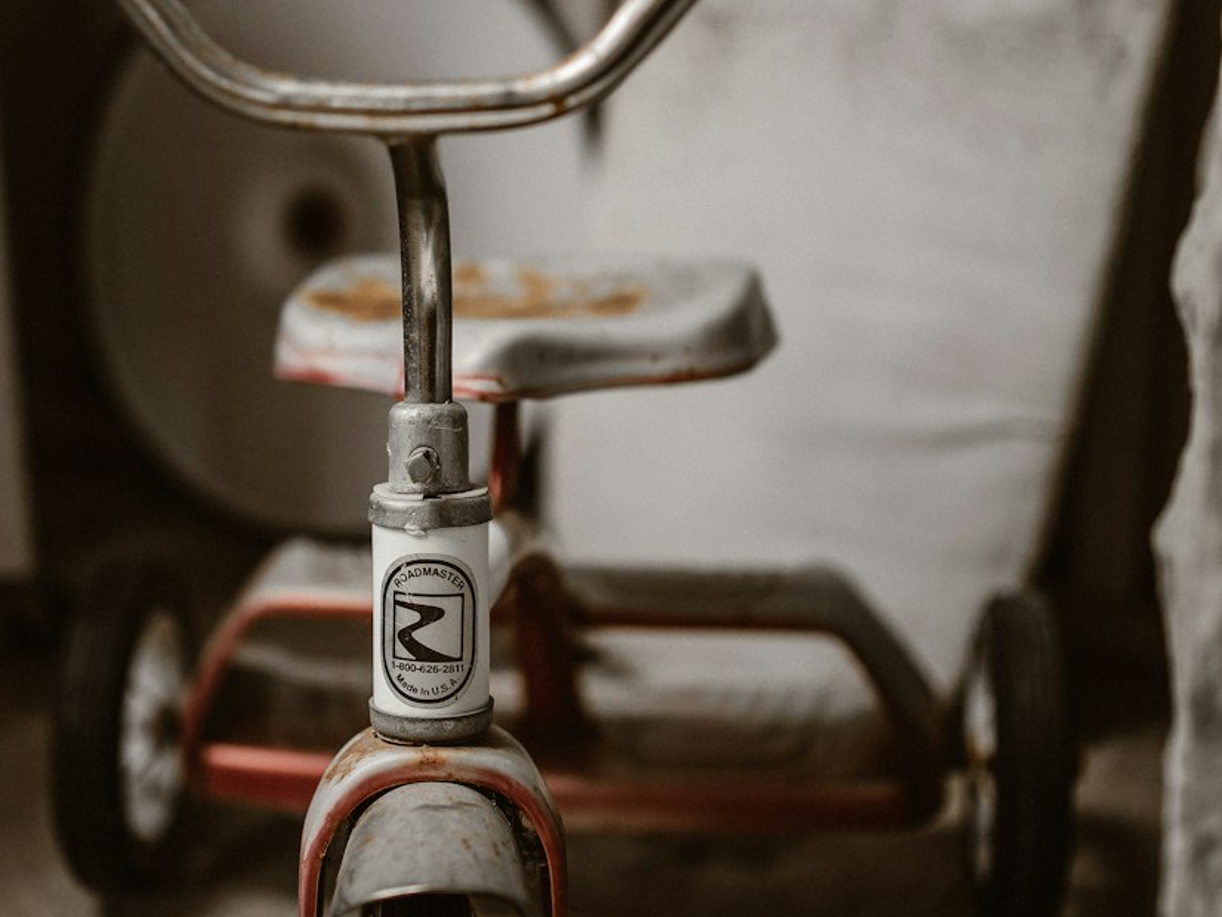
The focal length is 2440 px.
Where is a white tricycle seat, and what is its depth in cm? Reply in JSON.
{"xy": [533, 323], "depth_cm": 112.2}
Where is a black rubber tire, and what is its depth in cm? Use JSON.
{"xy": [1018, 775], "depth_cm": 125.1}
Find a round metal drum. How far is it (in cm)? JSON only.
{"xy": [302, 193], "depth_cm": 188.3}
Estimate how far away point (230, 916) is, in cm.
134.1
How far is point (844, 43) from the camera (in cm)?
151.4
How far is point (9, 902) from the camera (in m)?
1.36
